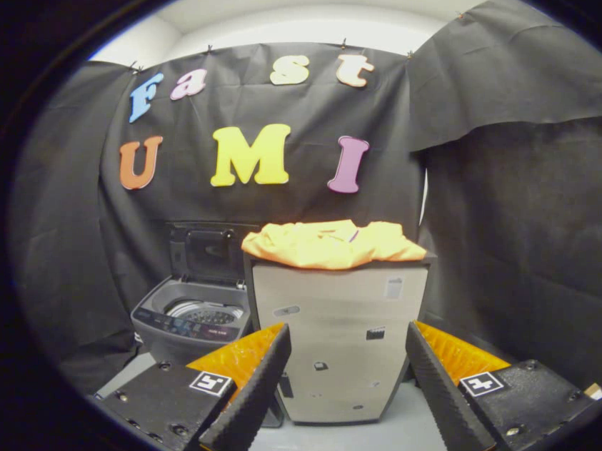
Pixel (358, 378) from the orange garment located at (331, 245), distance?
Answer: roughly 0.424 m
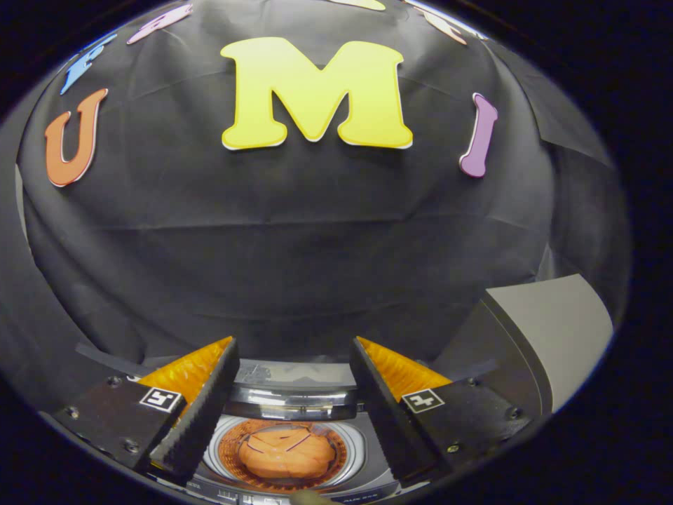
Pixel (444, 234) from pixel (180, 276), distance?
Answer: roughly 0.671 m
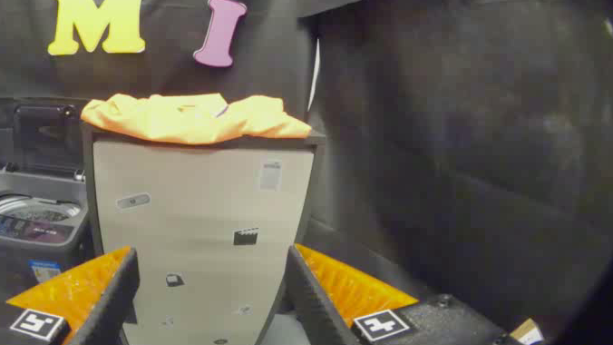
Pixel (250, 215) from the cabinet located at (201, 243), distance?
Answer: roughly 0.102 m
